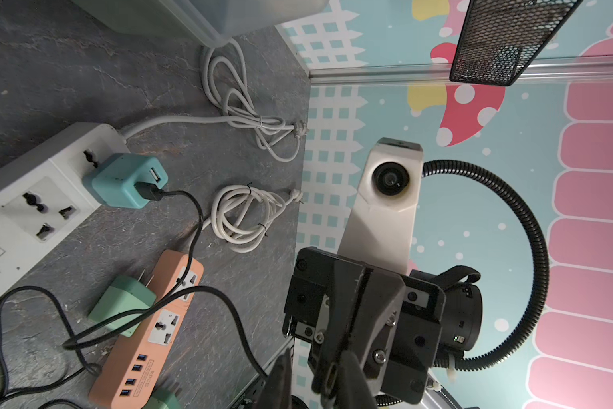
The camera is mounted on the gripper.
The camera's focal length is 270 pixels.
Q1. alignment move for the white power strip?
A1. left: 0.201 metres, then up: 0.009 metres

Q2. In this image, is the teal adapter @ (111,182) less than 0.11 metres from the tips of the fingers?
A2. no

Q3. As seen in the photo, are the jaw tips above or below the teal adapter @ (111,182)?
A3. below

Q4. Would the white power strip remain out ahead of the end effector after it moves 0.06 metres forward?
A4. yes

